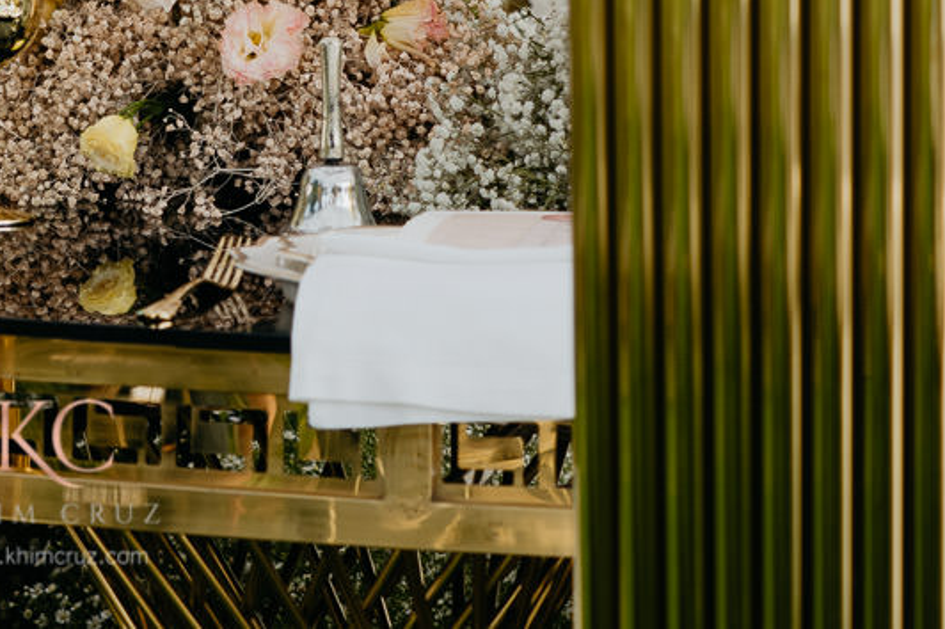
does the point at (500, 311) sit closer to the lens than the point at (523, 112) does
yes
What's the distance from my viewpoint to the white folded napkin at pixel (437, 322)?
1.69 m
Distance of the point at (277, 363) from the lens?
1.71 m
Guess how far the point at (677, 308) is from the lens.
1.58 m
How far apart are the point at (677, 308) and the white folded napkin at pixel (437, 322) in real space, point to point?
0.15 m
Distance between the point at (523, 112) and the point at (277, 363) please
0.38 m
